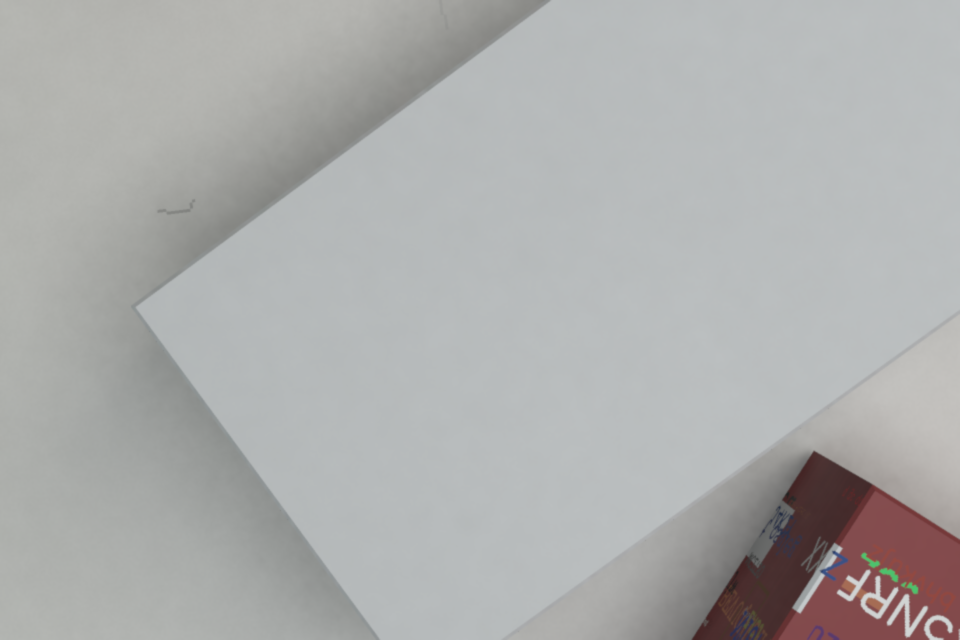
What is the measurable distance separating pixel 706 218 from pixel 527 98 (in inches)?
1.50

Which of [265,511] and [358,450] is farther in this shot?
[265,511]

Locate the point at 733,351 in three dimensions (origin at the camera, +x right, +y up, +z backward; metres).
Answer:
(0.045, -0.006, -0.243)

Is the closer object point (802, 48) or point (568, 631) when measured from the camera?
point (802, 48)

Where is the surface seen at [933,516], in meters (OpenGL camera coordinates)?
(0.099, -0.043, -0.300)

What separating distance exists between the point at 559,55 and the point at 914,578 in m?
0.115

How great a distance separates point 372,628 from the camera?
0.246 meters

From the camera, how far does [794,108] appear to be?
0.792ft

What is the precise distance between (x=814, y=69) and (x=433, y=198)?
71 mm

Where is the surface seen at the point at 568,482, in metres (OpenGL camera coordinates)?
(0.016, -0.029, -0.244)

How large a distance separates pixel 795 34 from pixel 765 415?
0.068 m

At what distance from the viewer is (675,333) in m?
0.243

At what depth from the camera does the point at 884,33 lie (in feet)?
0.790

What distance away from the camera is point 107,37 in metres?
0.299

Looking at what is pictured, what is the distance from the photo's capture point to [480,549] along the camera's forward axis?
0.804 ft

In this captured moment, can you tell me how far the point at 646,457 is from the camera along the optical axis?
24.4 cm

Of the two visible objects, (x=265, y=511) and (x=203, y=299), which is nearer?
(x=203, y=299)

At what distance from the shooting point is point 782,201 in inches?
9.53

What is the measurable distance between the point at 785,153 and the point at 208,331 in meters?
0.107

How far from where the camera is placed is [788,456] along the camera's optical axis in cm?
30.0

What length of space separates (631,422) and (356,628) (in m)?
0.094
